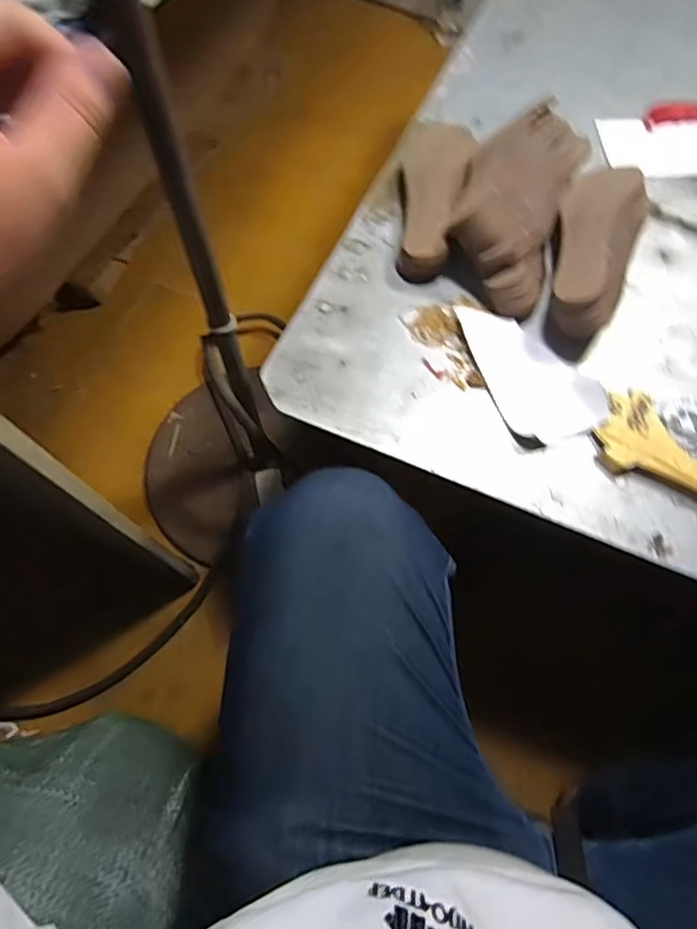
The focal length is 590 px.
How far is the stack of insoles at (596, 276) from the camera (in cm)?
67.7
